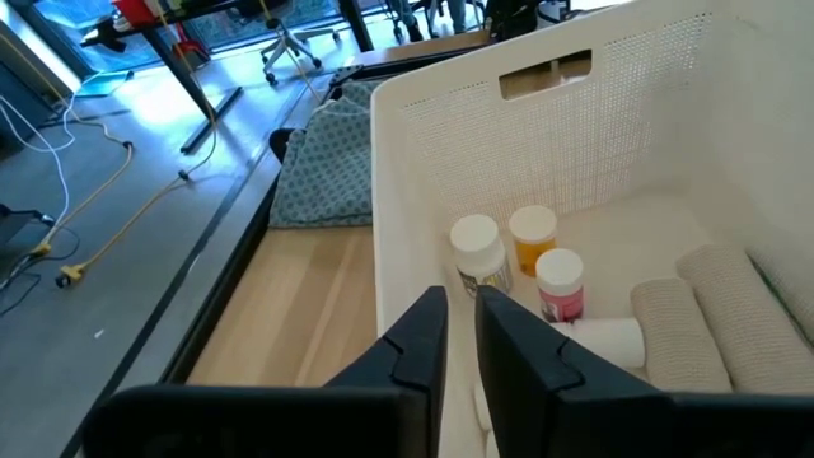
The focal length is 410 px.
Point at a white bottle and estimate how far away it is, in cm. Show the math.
Pixel: (476, 241)
Opposite edges: (455, 262), (504, 250)
Size in pixels = sqrt((504 - 455)^2 + (262 - 250)^2) = 50 px
True size ≈ 4.6 cm
Depth = focal length * true size / size in pixels = 410 * 4.6 / 50 = 37.7 cm
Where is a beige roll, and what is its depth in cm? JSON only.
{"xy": [684, 364], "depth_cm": 30.6}
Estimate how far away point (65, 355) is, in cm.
182.4
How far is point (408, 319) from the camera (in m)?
0.083
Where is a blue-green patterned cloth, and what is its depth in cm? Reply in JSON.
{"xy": [323, 185], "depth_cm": 59.8}
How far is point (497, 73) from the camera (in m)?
0.350
